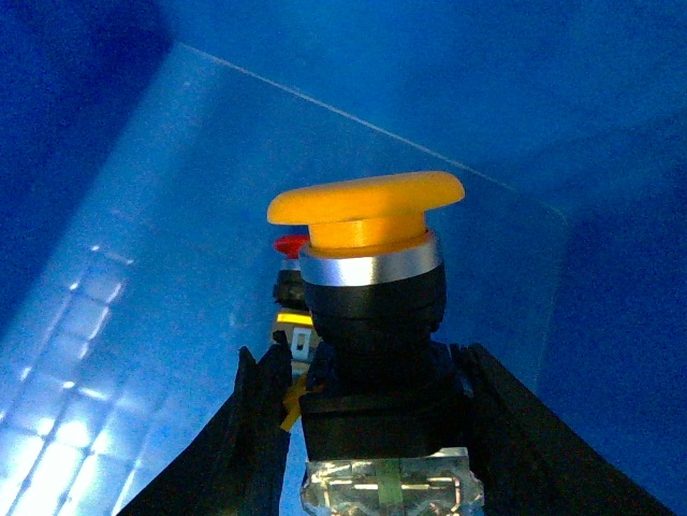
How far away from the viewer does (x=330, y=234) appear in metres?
0.081

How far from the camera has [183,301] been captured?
0.761 feet

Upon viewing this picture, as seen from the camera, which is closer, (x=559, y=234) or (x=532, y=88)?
(x=532, y=88)

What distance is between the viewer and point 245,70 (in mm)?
272

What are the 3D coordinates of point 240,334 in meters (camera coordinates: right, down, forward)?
(-0.056, 0.039, 0.233)

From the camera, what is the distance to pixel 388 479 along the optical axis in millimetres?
83

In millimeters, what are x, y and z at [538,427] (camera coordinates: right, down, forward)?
(33, 28, 71)

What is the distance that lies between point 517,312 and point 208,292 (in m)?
0.189

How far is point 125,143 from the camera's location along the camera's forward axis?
248 millimetres

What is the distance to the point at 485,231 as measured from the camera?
28.3 centimetres

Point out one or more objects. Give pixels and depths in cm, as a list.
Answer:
- yellow button (371,252): 7.9 cm

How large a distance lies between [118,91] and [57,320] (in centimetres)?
13.7

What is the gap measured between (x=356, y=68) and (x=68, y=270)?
19.0 cm

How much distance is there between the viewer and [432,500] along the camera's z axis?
0.083m

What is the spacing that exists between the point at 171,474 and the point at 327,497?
0.034 metres

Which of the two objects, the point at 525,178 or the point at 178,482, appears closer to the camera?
the point at 178,482

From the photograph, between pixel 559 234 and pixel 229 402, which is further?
pixel 559 234

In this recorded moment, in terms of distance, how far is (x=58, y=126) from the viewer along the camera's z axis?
0.232m
